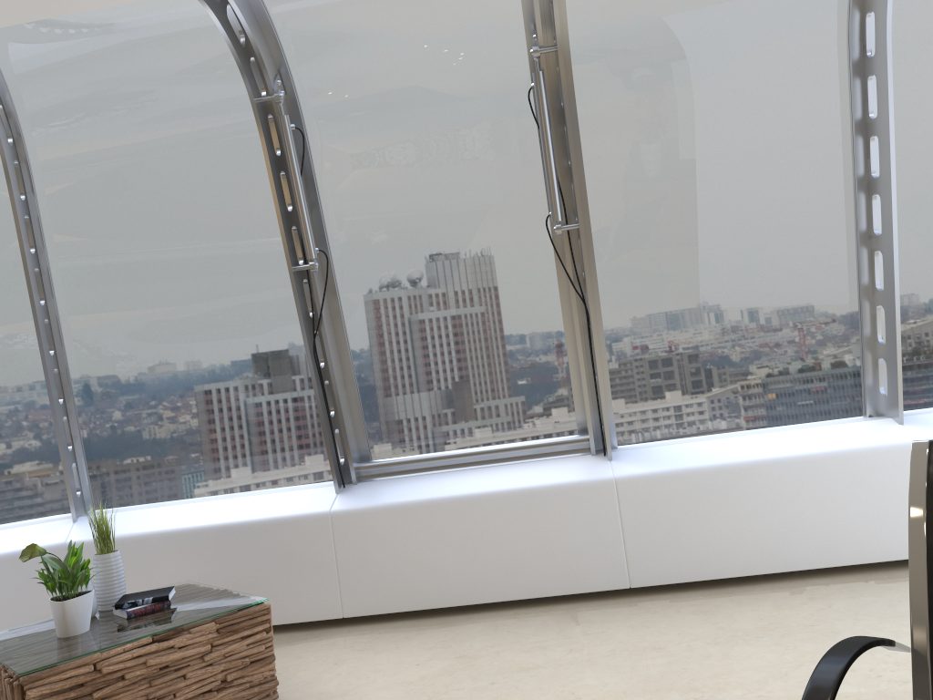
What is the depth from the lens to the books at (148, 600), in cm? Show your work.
Opposite edges: (113, 604), (174, 594)
Real span across the view ~ 26.8 cm
Apparent span = sqrt((174 - 113)**2 + (604 - 594)**2) = 62 px
Focal length ~ 810 px
Distance = focal length * real span / apparent span = 810 * 26.8 / 62 = 350.1 cm
